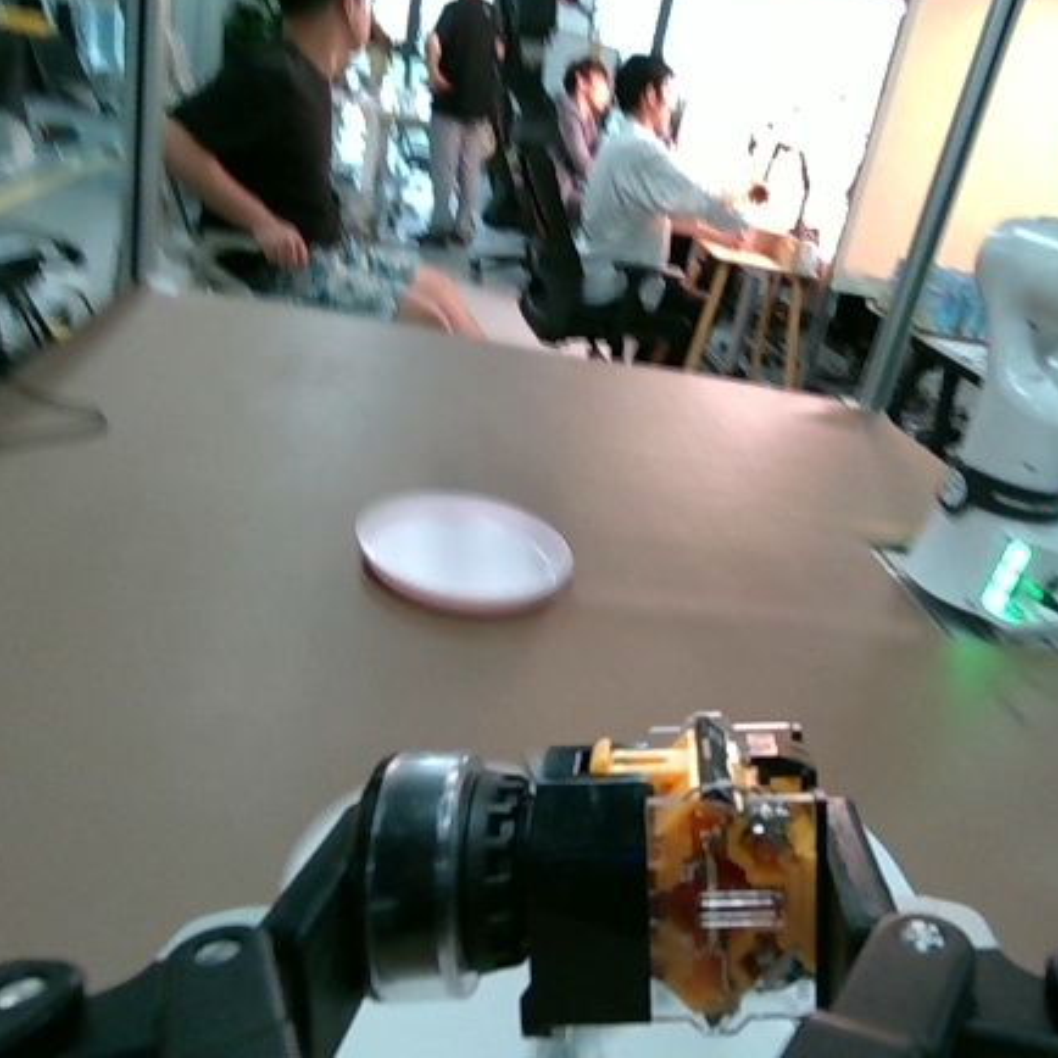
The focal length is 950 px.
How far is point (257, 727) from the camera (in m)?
0.592
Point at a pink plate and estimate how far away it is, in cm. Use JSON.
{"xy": [454, 552], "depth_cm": 84.0}
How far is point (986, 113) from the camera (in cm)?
150.1
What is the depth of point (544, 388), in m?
1.375
